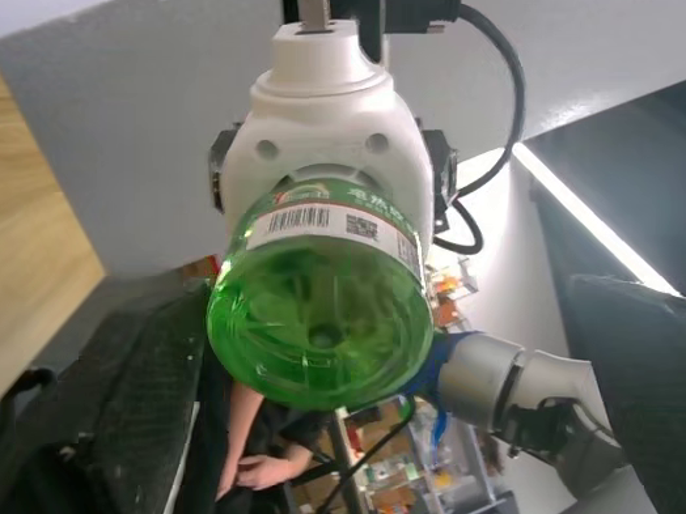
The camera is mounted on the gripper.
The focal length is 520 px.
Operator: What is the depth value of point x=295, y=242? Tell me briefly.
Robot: Close to 9.0cm.
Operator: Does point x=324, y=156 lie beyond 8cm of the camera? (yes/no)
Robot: Yes.
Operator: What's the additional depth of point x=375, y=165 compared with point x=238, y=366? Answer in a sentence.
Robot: It's 2.7cm deeper.
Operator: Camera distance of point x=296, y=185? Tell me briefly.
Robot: 11.3cm from the camera.
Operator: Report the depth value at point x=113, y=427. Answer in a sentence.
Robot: It's roughly 6.4cm from the lens.
